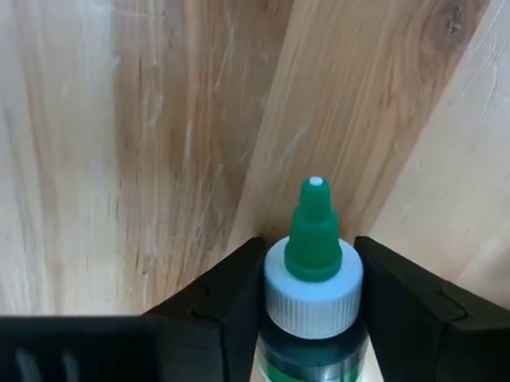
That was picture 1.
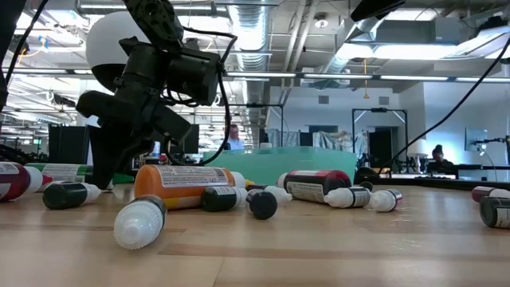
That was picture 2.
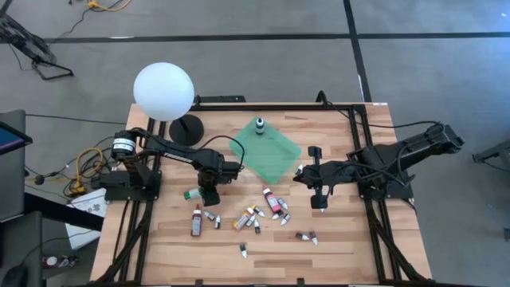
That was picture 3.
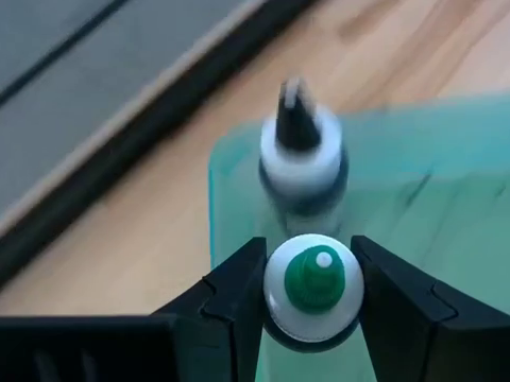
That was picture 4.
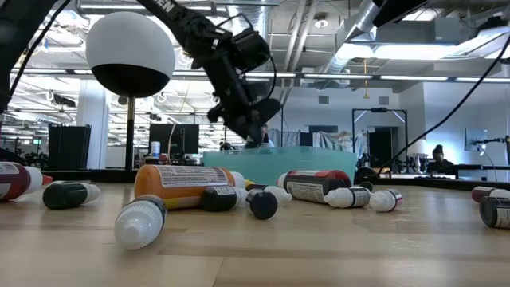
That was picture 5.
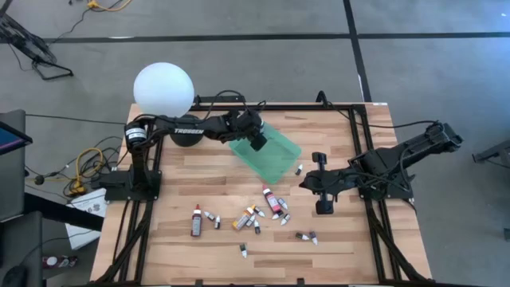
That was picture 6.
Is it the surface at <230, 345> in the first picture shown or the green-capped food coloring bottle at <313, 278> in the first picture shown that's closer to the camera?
surface at <230, 345> in the first picture shown
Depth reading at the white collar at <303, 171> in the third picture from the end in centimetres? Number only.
10.7
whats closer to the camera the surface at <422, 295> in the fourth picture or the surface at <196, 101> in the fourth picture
surface at <422, 295> in the fourth picture
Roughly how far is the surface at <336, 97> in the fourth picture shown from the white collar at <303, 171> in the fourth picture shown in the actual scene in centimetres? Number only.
13.9
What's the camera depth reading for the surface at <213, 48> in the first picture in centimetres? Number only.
7.8
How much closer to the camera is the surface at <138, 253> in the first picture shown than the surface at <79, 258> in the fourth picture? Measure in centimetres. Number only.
11.2
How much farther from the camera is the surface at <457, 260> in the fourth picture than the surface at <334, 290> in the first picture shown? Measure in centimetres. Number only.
9.2
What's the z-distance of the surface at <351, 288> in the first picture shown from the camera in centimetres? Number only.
8.5
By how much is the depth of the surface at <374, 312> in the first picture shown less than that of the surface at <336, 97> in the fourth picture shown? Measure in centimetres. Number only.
14.3
